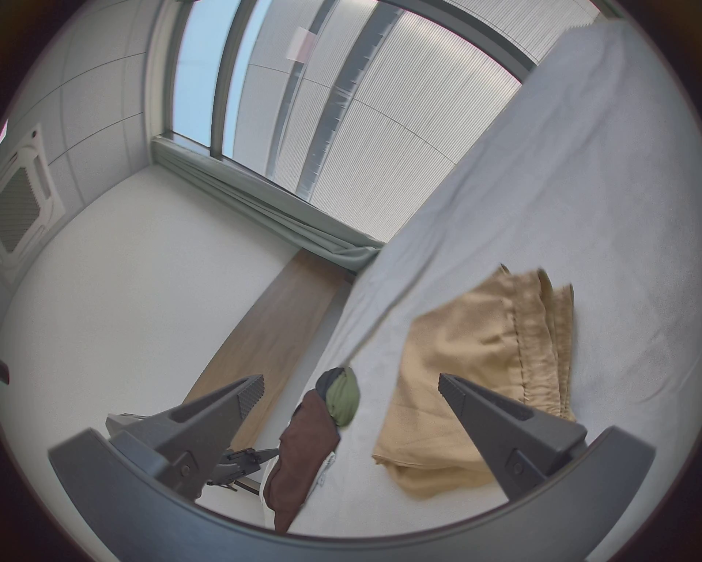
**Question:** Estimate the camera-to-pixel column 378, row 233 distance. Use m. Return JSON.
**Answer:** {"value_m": 1.231}

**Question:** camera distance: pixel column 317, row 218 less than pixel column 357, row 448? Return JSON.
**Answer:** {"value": false}

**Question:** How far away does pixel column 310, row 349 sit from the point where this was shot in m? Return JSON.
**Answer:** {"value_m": 1.039}

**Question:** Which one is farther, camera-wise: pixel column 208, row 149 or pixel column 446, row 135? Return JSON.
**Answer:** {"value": "pixel column 208, row 149"}

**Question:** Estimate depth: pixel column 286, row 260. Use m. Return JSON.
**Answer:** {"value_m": 1.334}

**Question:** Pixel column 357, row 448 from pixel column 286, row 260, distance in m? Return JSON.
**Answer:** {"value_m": 1.242}

